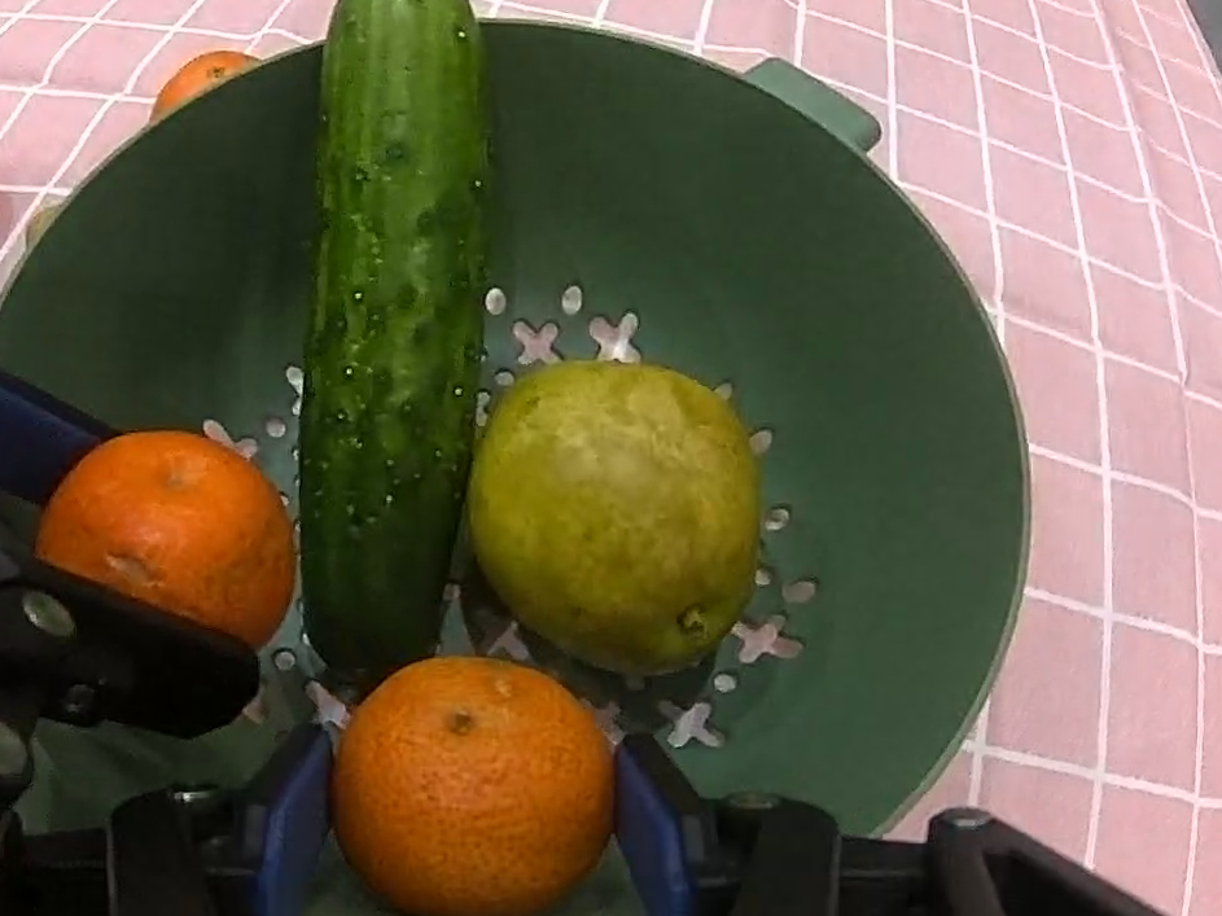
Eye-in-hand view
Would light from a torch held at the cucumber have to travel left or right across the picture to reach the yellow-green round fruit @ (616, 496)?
Right
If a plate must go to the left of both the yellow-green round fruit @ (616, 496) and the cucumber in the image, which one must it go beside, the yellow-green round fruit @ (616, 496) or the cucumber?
The cucumber
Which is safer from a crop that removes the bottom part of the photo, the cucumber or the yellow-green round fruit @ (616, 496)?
The cucumber
